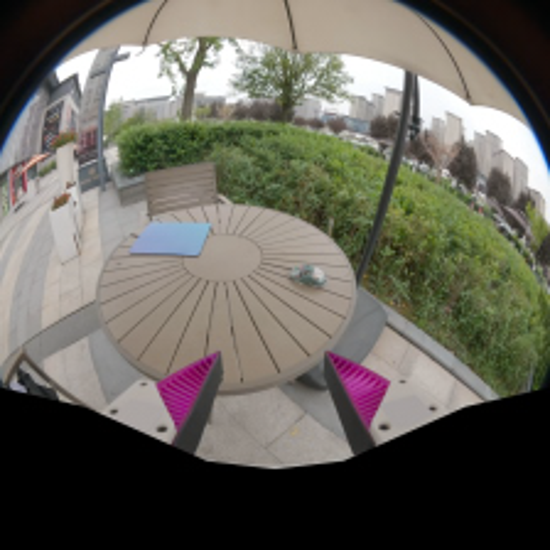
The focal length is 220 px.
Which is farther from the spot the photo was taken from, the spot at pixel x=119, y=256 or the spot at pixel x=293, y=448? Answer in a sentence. The more distant is the spot at pixel x=293, y=448.
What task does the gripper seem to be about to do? Handling the items on the table
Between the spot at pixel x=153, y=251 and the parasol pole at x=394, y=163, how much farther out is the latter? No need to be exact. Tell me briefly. 187 millimetres more distance.
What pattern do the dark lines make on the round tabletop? The dark lines radiate outward from a plain circle in the middle, like the spokes of a wheel.
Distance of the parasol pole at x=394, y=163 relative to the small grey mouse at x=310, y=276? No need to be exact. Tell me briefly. Around 722 millimetres, point to point.
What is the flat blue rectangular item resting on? The round table
